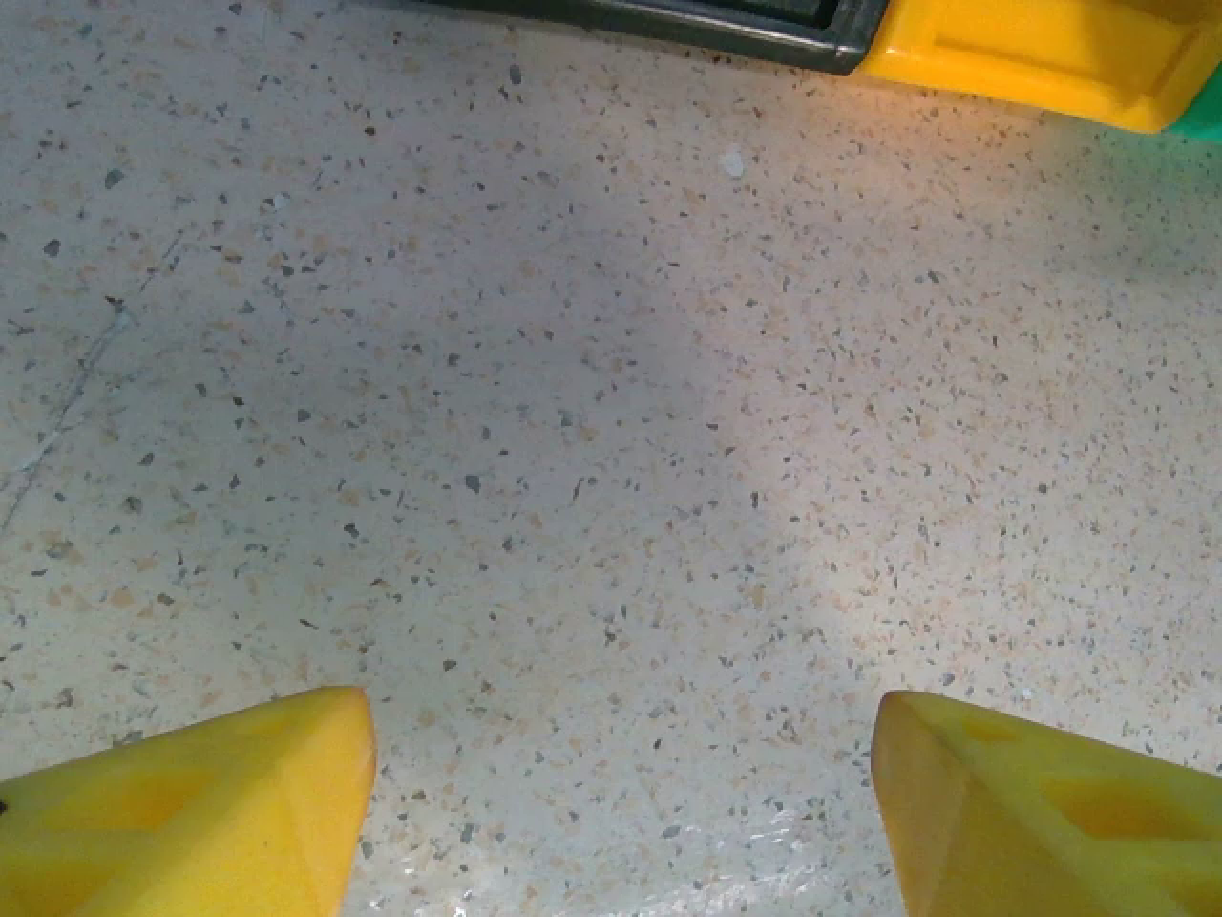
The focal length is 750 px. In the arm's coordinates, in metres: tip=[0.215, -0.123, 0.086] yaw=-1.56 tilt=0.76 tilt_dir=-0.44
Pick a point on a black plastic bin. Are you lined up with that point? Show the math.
Black plastic bin: pixel (825, 37)
Spot straight below the gripper: (488, 676)
Offset right in the image ≈ 0.070 m
Offset up in the image ≈ 0.152 m
Image right, in the arm's axes = (cos(yaw), sin(yaw)) = (cos(-1.56), sin(-1.56)) = (0.011, -1.000)
Image up, in the arm's axes = (-sin(yaw), cos(yaw)) = (1.000, 0.011)
Move = offset right · image right + offset up · image up = 0.070 · (0.011, -1.000) + 0.152 · (1.000, 0.011) = (0.153, -0.068) m
New position = tip + move = (0.215, -0.123) + (0.153, -0.068) = (0.368, -0.191) m
Length of the move = √(0.153² + (-0.068)²) = 0.167 m
Lined up (within 0.02 m)? 0.167 ≥ 0.02, so no
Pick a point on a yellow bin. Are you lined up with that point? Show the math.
Yellow bin: pixel (1114, 62)
Spot straight below the gripper: (488, 676)
Offset right in the image ≈ 0.166 m
Offset up in the image ≈ 0.169 m
Image right, in the arm's axes = (cos(yaw), sin(yaw)) = (cos(-1.56), sin(-1.56)) = (0.011, -1.000)
Image up, in the arm's axes = (-sin(yaw), cos(yaw)) = (1.000, 0.011)
Move = offset right · image right + offset up · image up = 0.166 · (0.011, -1.000) + 0.169 · (1.000, 0.011) = (0.171, -0.164) m
New position = tip + move = (0.215, -0.123) + (0.171, -0.164) = (0.386, -0.287) m
Length of the move = √(0.171² + (-0.164)²) = 0.237 m
Lined up (within 0.02 m)? 0.237 ≥ 0.02, so no
